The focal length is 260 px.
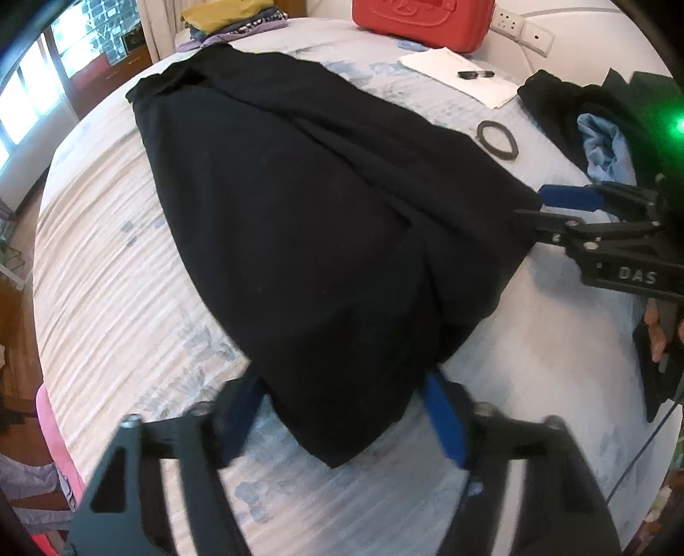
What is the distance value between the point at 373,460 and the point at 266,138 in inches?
8.21

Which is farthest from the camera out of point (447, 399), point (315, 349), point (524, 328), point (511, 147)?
point (511, 147)

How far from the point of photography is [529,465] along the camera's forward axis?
53 mm

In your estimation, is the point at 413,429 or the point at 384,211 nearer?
the point at 413,429

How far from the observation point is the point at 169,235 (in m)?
0.146

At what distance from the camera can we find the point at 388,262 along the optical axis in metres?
0.125

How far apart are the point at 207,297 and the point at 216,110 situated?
0.638 feet

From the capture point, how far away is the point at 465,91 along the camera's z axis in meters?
0.246

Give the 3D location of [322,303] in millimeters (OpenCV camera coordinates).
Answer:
(-8, 6, 116)

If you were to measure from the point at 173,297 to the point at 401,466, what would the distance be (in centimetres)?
14.9

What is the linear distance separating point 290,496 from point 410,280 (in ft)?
0.382

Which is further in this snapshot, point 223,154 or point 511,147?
point 511,147

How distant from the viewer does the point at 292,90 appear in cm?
18.8

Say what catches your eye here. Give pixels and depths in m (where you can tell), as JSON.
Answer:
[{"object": "red bag", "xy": [423, 16]}, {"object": "black pen", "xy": [475, 74]}, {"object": "long black garment", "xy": [308, 205], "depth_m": 0.139}, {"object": "bed", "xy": [107, 256]}]

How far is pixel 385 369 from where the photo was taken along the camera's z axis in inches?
4.13

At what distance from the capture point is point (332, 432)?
0.319ft

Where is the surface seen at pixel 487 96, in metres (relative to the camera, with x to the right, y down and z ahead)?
(0.203, -0.270, 0.250)

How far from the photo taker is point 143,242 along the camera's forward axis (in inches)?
5.69
